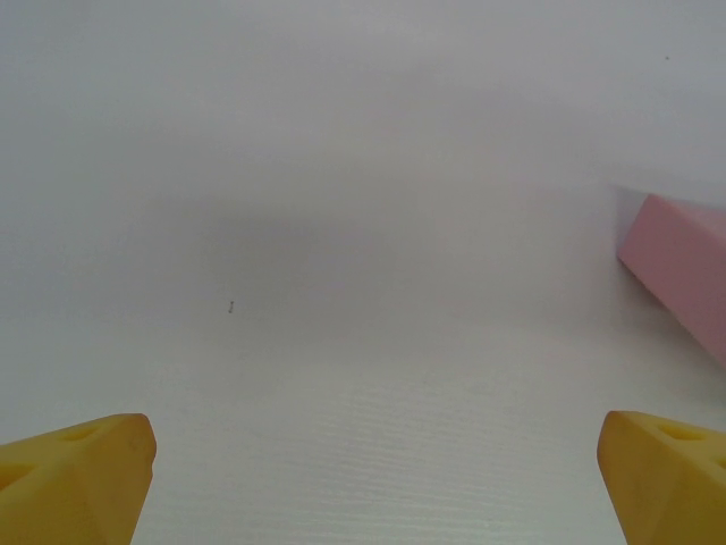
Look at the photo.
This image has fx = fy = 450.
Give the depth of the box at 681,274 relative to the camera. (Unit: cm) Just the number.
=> 22.1
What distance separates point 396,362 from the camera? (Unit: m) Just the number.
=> 0.220
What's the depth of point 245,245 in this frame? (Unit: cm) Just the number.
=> 21.9
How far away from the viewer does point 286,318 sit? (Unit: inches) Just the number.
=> 8.4
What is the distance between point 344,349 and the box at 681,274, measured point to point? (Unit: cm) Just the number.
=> 17.3
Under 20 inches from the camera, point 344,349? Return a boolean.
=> true
